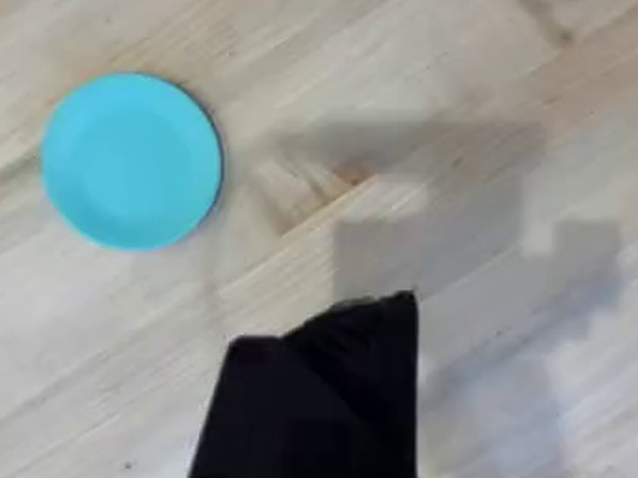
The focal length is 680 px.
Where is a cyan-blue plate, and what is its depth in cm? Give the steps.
Pixel: (131, 144)
Endpoints: (43, 161), (222, 161)
Span in the image = 222 − 43 = 179 px
True span ≈ 11.6 cm
Distance = focal length × true span ÷ span in the image = 680 × 11.6 ÷ 179 = 44.1 cm
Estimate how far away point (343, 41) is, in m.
0.451
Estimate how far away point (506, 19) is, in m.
0.454
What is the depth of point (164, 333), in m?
0.461
